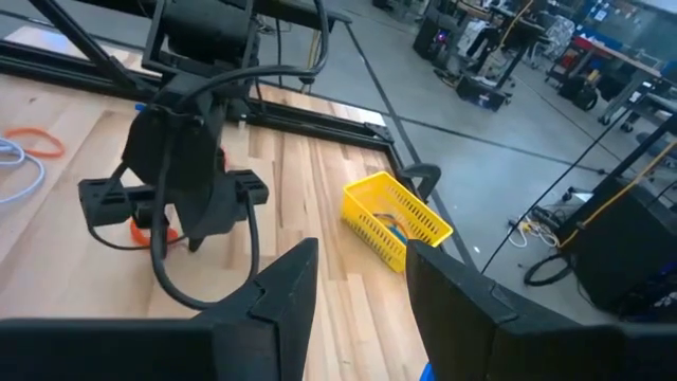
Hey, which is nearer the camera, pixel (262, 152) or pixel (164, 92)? pixel (164, 92)
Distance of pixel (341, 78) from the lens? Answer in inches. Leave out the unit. 127.8
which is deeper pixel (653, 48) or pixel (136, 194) pixel (653, 48)
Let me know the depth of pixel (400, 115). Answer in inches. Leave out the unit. 120.5
